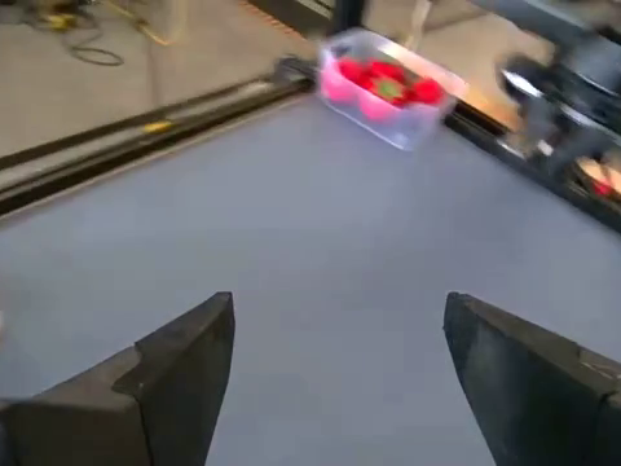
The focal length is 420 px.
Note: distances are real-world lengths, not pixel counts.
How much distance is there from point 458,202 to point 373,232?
0.158m

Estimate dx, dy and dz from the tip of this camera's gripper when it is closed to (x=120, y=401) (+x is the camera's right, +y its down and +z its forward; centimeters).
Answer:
(-3.4, 0.3, -5.4)

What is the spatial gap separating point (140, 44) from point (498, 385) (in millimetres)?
2759

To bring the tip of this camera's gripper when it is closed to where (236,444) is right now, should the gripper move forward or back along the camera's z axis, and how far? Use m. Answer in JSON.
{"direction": "forward", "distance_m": 0.205}

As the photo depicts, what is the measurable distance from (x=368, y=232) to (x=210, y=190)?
19.4 cm

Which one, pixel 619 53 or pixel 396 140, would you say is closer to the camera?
pixel 619 53

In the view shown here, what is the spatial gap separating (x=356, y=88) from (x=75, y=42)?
2288 millimetres

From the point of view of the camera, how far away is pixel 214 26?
108.04 inches

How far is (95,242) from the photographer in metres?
0.408

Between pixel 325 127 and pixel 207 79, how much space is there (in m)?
1.900

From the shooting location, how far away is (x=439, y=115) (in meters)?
0.600

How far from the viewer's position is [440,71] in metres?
0.669

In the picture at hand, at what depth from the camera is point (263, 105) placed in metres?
0.633

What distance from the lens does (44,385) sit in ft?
1.024

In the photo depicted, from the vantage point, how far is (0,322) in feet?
1.098

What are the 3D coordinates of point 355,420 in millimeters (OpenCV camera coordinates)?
(37, 157, 350)

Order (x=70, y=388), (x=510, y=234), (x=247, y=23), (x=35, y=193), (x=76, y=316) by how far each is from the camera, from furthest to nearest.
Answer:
(x=247, y=23)
(x=510, y=234)
(x=35, y=193)
(x=76, y=316)
(x=70, y=388)

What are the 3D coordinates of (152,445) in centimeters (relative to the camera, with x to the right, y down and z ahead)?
(-2.4, 3.2, 6.2)

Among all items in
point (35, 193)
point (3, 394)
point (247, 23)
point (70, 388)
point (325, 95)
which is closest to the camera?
point (70, 388)

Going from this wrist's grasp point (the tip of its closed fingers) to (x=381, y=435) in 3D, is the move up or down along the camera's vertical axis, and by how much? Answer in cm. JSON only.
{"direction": "down", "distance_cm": 14.8}

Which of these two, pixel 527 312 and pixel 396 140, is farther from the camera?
pixel 396 140

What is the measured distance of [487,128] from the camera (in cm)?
72.6

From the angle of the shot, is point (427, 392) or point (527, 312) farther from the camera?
point (527, 312)

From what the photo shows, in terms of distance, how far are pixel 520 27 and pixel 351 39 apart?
49.1 centimetres

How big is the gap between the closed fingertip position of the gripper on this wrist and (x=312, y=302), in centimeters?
31.5

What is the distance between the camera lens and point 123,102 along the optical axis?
200.5 cm

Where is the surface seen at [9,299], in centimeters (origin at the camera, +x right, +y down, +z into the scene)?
(-25.7, 5.7, 35.0)
